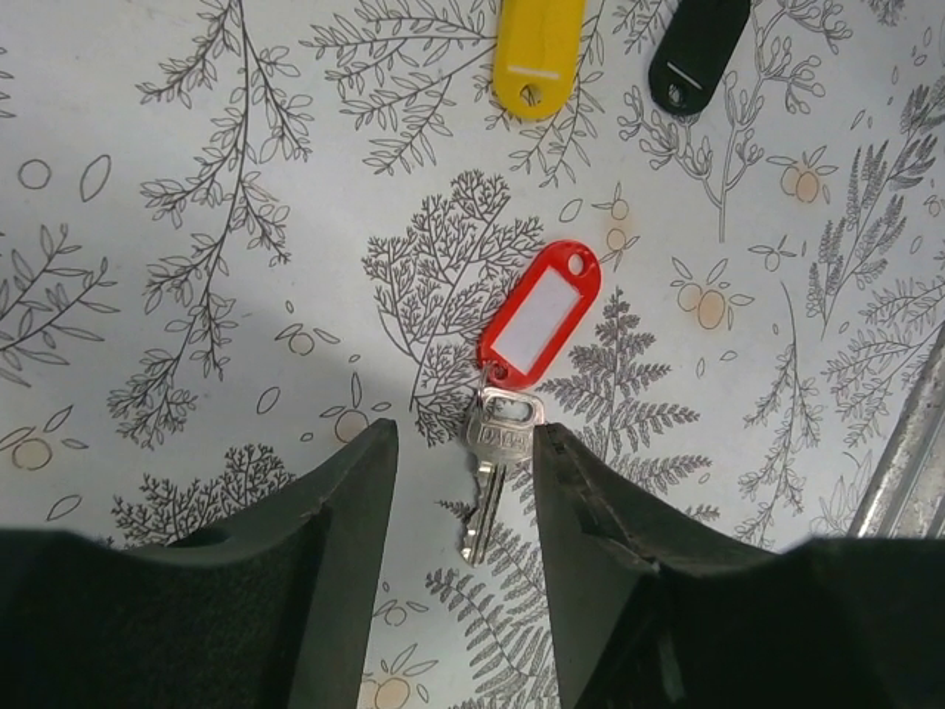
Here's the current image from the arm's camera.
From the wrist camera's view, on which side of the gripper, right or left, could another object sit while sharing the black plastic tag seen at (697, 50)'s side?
Right.

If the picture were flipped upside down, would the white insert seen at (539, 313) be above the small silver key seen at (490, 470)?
No.

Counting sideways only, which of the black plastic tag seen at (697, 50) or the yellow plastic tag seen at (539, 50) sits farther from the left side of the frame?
The black plastic tag.

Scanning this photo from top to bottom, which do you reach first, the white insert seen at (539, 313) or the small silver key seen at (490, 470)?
The white insert.

